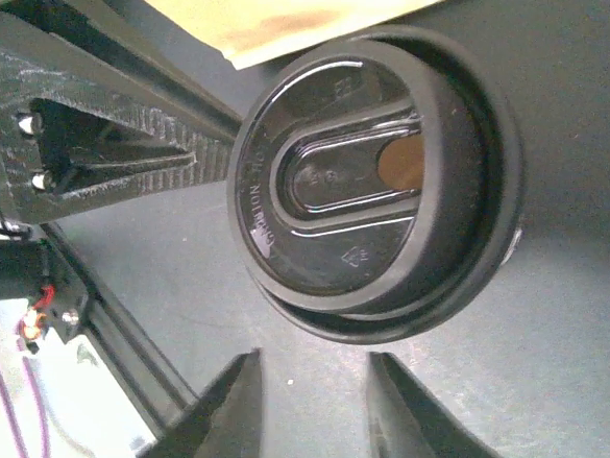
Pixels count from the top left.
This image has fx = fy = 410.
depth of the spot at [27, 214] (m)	0.14
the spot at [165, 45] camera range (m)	0.36
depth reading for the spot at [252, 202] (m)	0.12
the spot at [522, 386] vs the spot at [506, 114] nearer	spot at [506, 114]
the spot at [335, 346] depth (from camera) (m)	0.24
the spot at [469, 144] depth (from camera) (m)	0.09
